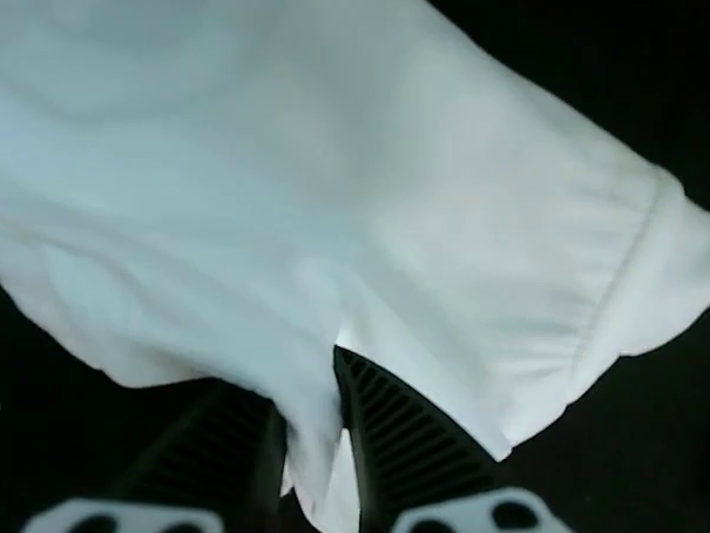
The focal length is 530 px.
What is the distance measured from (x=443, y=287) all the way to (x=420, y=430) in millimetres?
62

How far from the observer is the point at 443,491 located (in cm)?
8.5

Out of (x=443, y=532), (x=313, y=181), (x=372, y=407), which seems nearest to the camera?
(x=443, y=532)

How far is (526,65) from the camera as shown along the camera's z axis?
0.473 feet

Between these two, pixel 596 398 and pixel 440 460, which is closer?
pixel 440 460

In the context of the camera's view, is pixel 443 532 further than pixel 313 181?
No

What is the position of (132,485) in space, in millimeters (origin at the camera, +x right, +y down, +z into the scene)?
(-35, 34, 84)

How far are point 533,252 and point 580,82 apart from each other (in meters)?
0.048

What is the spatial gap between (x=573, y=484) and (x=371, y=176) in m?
0.127

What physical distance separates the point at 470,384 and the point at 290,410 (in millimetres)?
62

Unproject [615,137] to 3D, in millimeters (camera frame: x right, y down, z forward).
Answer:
(73, -36, 148)

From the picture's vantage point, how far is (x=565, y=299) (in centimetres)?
15.6

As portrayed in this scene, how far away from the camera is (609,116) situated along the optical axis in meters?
0.147

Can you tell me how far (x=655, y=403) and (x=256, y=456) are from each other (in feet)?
0.458

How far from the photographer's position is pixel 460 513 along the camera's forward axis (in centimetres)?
7.6

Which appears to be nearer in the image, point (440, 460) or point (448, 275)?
point (440, 460)

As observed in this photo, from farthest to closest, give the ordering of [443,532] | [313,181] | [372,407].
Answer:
[313,181], [372,407], [443,532]

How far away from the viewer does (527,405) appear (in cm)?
15.9

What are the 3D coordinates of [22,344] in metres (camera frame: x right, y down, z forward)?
(-0.101, 0.024, 0.164)

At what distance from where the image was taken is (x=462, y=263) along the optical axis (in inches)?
6.11

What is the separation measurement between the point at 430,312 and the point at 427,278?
1.0 centimetres

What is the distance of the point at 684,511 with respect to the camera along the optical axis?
0.185 m

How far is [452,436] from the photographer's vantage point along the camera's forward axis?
0.321ft
